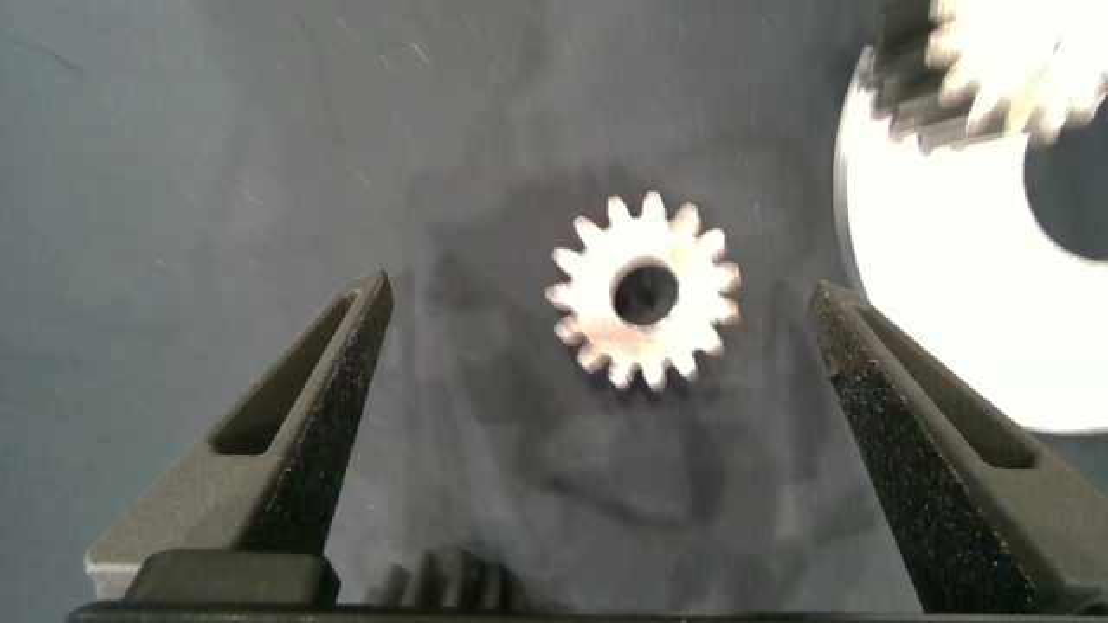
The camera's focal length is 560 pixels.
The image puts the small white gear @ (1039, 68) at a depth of 10.8 centimeters.
